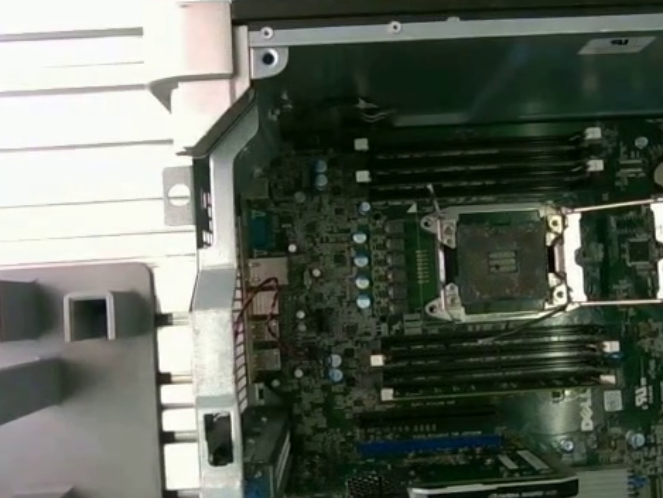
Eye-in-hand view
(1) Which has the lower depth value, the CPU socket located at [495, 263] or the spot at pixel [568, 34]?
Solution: That would be the spot at pixel [568, 34].
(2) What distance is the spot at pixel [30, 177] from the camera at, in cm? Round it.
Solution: 39 cm.
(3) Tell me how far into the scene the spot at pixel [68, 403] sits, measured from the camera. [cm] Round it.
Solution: I'd estimate 37 cm.
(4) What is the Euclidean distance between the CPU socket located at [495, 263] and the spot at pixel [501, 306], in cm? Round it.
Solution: Estimated: 3 cm.
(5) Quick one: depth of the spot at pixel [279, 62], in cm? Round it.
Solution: 22 cm, roughly.
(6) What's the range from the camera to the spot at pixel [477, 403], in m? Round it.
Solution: It's roughly 0.35 m from the lens.
